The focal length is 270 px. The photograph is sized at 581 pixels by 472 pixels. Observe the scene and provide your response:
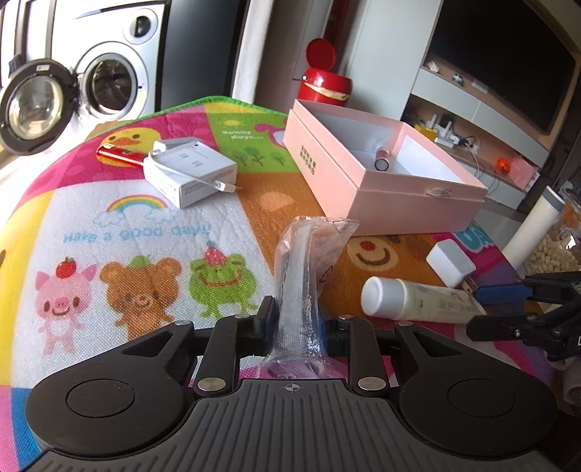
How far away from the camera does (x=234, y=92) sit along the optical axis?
1094mm

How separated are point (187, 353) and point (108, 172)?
24.6 centimetres

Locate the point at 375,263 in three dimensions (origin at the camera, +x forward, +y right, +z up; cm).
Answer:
(22.6, 7.3, -2.1)

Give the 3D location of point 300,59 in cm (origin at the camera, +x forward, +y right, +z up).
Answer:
(119.3, 5.0, 93.5)

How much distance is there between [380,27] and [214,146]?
5.116 feet

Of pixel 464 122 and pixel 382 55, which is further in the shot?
pixel 464 122

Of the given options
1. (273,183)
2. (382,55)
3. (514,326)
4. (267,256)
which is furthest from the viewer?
(382,55)

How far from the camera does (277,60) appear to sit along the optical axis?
1184 millimetres

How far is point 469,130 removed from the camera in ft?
6.174

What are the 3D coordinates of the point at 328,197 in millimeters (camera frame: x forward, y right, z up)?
(250, 35, 39)

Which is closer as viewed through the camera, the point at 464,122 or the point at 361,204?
the point at 361,204

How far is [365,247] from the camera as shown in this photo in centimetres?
23.8

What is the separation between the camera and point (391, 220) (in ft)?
0.799

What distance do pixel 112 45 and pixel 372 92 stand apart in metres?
1.510

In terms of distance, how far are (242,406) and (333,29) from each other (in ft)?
6.212

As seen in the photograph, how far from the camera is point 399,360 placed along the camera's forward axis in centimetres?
8.4

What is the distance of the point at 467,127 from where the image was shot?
186.7 centimetres

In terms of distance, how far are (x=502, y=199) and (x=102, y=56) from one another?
125.47 inches

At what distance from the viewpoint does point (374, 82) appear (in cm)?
143.2

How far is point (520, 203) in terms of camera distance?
2.012 m

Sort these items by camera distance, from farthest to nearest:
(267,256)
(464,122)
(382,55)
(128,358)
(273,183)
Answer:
(464,122) > (382,55) > (273,183) > (267,256) > (128,358)

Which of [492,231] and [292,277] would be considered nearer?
[292,277]

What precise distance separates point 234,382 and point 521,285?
10.03 inches
